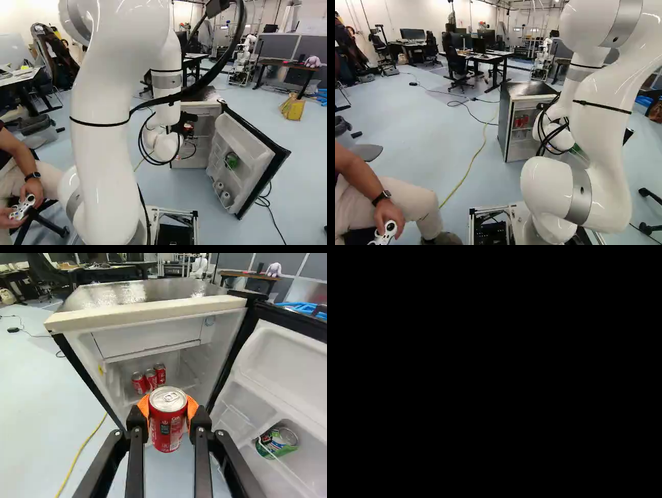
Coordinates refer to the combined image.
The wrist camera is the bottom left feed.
camera depth of the point at x=291, y=279	217 centimeters
depth at the green can seen at x=280, y=442	32 centimeters
Distance (the point at x=108, y=447, the green can seen at x=280, y=442)	42 centimeters
distance from the point at x=204, y=264 to the point at x=82, y=305	283 centimeters
